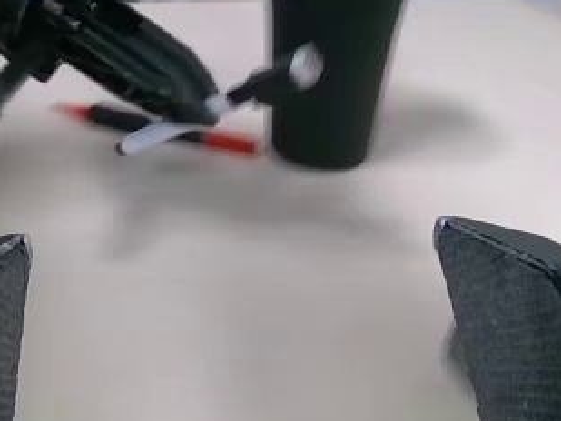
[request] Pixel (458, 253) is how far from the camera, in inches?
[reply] 4.0 in
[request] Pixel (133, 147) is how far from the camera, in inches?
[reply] 13.2 in
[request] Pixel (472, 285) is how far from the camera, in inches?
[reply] 3.8 in
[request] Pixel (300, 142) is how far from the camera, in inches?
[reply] 16.1 in
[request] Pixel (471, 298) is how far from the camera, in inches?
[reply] 3.8 in
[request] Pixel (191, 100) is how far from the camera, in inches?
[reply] 12.1 in
